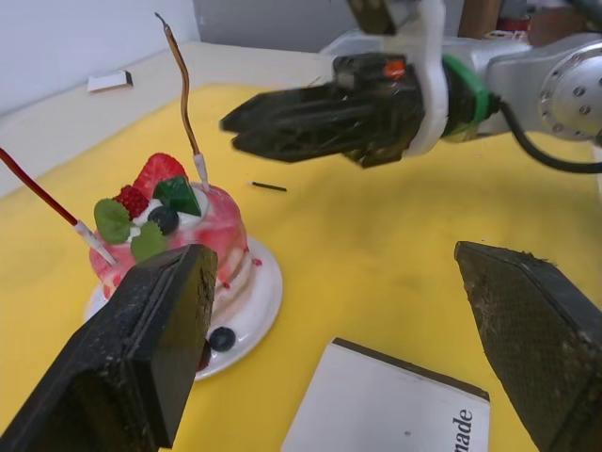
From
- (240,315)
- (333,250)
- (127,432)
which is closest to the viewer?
(127,432)

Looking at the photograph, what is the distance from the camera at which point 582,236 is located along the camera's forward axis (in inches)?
10.06

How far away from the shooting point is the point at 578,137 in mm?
225

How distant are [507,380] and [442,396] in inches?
4.19

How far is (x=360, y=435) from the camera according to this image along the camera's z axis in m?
0.16

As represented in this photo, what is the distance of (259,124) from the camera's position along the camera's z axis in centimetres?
19.0

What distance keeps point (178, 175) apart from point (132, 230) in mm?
39

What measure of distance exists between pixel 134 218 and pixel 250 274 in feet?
0.26

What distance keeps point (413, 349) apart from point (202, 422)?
0.375 ft

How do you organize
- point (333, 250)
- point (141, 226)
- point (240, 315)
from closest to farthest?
point (141, 226), point (240, 315), point (333, 250)

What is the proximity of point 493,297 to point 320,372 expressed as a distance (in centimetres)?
12.1

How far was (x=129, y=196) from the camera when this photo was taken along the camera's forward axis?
18.1 centimetres

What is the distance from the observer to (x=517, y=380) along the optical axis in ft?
0.25

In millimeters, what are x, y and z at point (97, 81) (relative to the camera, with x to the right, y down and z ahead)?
(-351, -250, 632)

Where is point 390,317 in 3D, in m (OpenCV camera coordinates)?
(0.052, 0.053, 0.216)

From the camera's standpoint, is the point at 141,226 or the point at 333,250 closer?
the point at 141,226

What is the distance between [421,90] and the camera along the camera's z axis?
0.19 metres

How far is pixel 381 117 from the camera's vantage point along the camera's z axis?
19.4cm

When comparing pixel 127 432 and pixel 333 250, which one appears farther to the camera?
pixel 333 250

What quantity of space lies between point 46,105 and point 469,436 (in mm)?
686

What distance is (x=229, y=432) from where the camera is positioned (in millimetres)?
174

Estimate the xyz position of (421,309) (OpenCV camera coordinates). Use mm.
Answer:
(71, 49, 219)

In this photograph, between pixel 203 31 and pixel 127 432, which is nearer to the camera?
pixel 127 432
